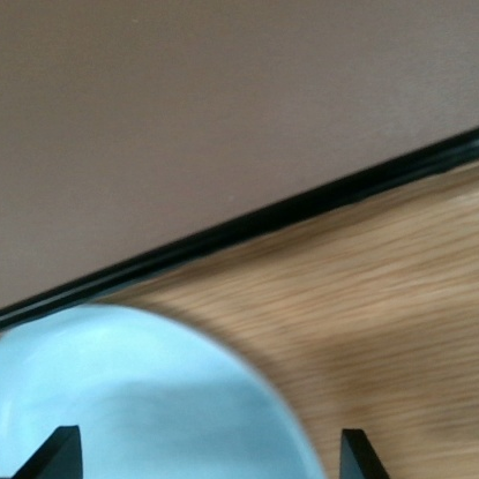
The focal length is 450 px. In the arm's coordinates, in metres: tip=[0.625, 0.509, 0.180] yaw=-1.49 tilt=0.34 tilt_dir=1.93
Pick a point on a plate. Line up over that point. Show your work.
Plate: pixel (200, 462)
Spot straight below the gripper: (238, 408)
Error right in the picture ≈ -0.019 m
Error up in the picture ≈ -0.031 m
Picture right, in the arm's axes = (cos(yaw), sin(yaw)) = (cos(-1.49), sin(-1.49)) = (0.081, -0.997)
Picture up, in the arm's axes = (-sin(yaw), cos(yaw)) = (0.997, 0.081)
Move = error right * picture right + error up * picture up = -0.019 * (0.081, -0.997) + (-0.031) * (0.997, 0.081) = (-0.032, 0.016) m
Target = tip + move = (0.625, 0.509) + (-0.032, 0.016) = (0.593, 0.525) m
Distance to move = sqrt((-0.032)^2 + 0.016^2) = 0.036 m
Lined up to begin with (within 0.02 m)? 0.036 >= 0.02, so no
